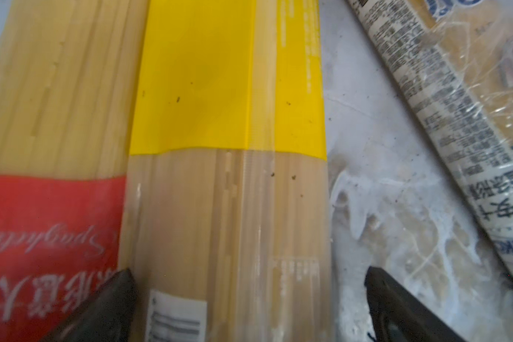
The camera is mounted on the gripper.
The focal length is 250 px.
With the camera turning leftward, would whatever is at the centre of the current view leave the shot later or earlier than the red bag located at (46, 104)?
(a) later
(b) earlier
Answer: b
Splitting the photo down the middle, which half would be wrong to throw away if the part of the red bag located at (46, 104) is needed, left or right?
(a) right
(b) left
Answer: b
